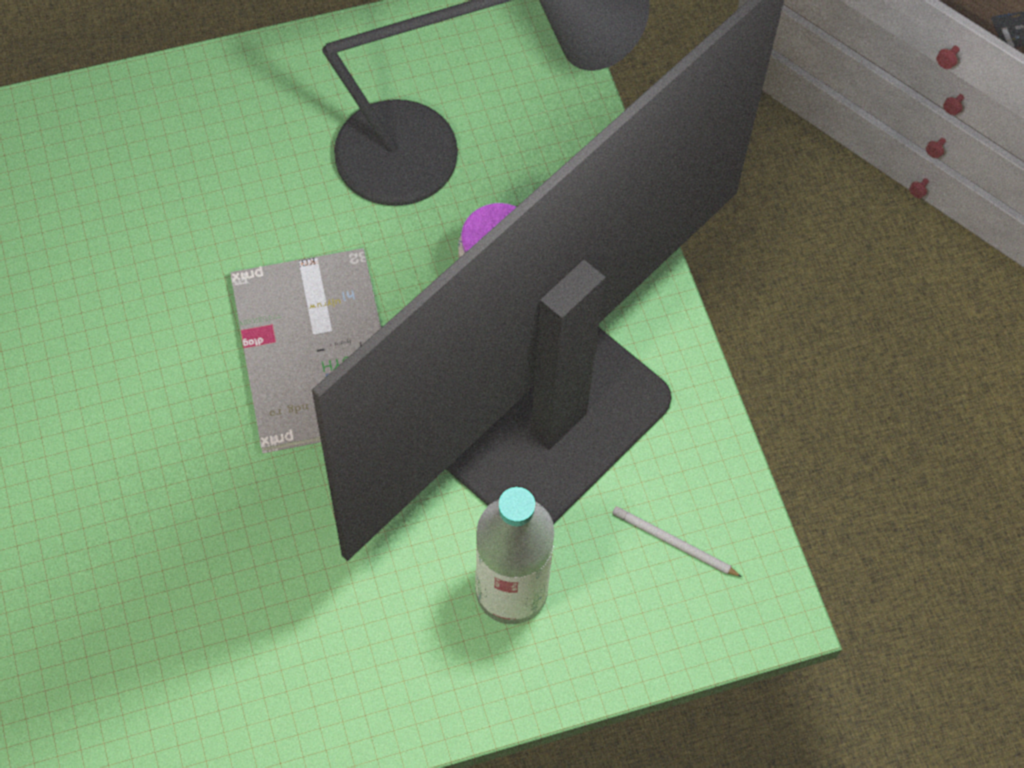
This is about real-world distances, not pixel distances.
What's the straight distance from the spot at pixel 515,330 over to the spot at pixel 375,255? No need to be exact. -> 0.4 meters
Please identify which of the spot at pixel 118,425 and the monitor located at 545,310 is nearest the camera. -> The monitor located at 545,310
Which is closest to the camera between the book located at 300,336 and the bottle located at 513,557? -> The bottle
From where this photo was taken, how far away is the pen located at 674,541? No need to be exact. -> 1.7 meters
Is it the case that the spot at pixel 515,330 is closer to the camera than the spot at pixel 296,330? -> Yes
Let me check the distance from the pen located at 674,541 to the book located at 300,336. No need to be exact. -> 0.4 meters
